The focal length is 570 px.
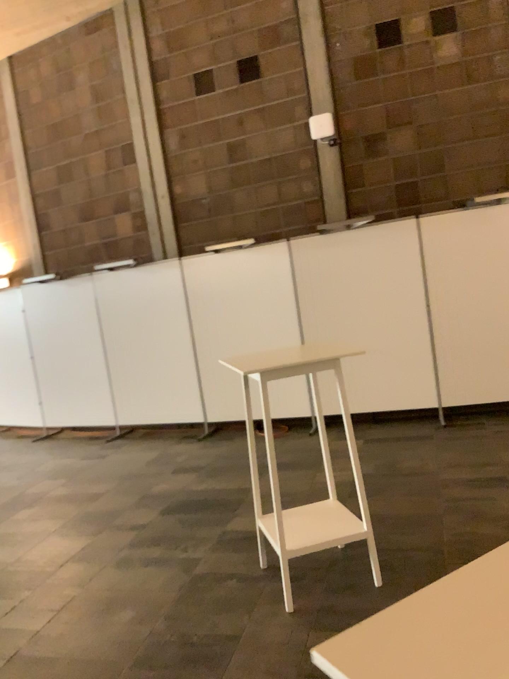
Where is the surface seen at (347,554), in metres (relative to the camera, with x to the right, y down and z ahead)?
(0.52, 1.22, 3.13)

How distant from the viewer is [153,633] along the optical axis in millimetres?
2654

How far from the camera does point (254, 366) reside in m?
2.91

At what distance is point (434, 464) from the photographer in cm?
427

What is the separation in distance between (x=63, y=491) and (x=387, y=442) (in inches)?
109

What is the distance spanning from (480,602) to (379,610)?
7.18ft

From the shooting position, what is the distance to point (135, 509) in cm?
421

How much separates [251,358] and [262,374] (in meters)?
0.14

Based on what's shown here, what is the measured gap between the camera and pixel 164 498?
4.34 meters

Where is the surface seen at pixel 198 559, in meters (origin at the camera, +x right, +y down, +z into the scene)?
(-0.31, 1.32, 3.30)

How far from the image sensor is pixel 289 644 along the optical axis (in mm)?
2439

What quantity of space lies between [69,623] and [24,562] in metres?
0.92

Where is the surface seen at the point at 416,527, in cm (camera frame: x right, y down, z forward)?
(95, 114, 333)

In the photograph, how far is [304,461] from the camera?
15.0 ft

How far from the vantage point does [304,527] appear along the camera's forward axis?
2889mm

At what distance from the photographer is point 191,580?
3072 millimetres
